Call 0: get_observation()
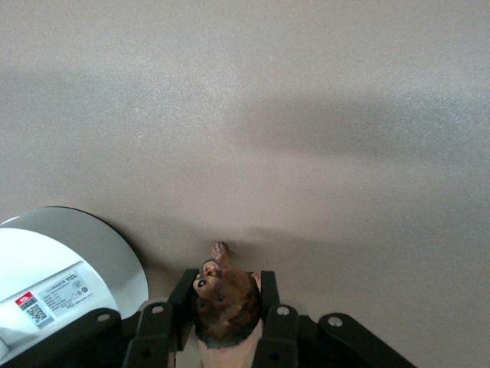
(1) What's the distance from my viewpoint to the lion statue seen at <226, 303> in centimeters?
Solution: 13.1 centimeters.
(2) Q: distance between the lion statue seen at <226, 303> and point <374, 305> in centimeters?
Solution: 11.4 centimeters.
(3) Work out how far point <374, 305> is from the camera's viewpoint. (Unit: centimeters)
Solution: 19.3 centimeters.
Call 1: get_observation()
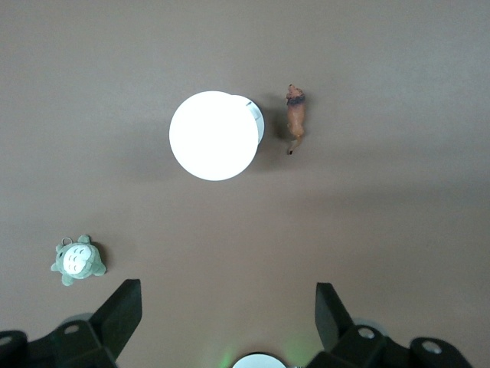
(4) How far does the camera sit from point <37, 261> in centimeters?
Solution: 69.3 centimeters.
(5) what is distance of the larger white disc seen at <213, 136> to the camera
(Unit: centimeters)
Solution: 38.7 centimeters.
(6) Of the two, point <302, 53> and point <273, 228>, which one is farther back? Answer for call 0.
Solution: Point <273, 228>.
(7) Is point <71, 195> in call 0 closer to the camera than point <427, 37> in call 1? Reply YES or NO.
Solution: YES.
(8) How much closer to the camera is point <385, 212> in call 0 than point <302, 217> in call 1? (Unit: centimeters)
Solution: 46.1 centimeters.
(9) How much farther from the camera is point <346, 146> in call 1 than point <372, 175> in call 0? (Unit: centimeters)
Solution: 42.9 centimeters.
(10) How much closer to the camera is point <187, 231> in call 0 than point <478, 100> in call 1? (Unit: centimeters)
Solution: 37.6 centimeters.
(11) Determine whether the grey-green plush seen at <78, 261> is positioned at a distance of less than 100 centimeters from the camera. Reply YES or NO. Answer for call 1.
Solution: YES.
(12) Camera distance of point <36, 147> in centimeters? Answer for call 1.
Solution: 63.4 centimeters.
